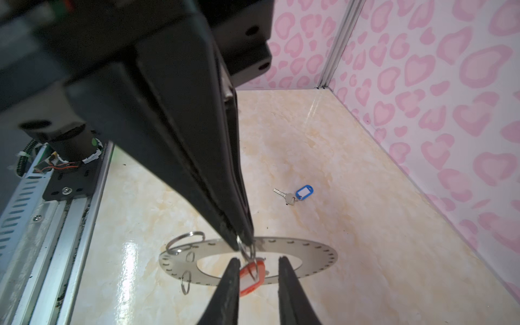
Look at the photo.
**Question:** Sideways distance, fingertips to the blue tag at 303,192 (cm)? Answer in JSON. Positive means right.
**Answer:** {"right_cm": 10.4}

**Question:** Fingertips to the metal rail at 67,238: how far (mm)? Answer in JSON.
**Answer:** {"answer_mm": 364}

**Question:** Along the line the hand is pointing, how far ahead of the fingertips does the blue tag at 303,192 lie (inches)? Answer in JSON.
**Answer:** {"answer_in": 10.7}

